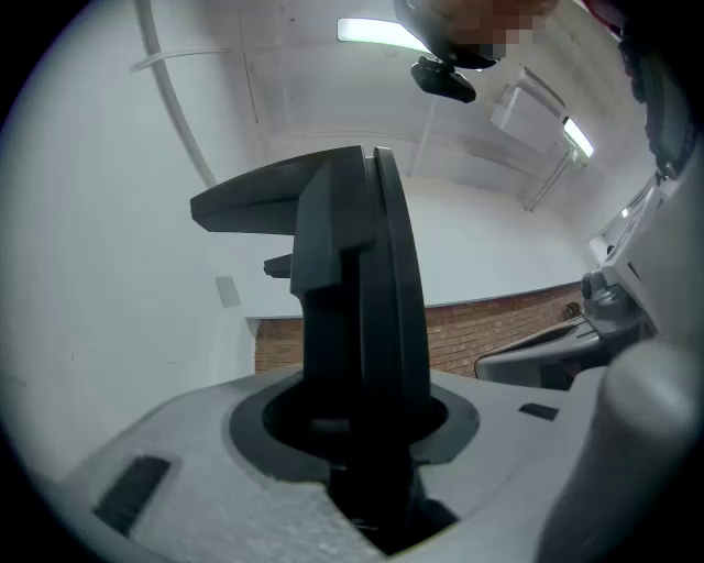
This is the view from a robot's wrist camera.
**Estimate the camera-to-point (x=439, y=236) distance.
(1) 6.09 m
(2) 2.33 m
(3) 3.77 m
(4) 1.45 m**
(4) 1.45 m

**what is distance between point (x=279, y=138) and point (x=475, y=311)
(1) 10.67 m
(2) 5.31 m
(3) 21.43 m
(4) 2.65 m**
(4) 2.65 m

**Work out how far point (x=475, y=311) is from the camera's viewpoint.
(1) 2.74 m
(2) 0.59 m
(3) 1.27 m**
(3) 1.27 m

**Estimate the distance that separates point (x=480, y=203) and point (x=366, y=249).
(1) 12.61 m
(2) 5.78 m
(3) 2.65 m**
(3) 2.65 m

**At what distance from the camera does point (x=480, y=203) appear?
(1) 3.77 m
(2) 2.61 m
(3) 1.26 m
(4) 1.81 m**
(4) 1.81 m

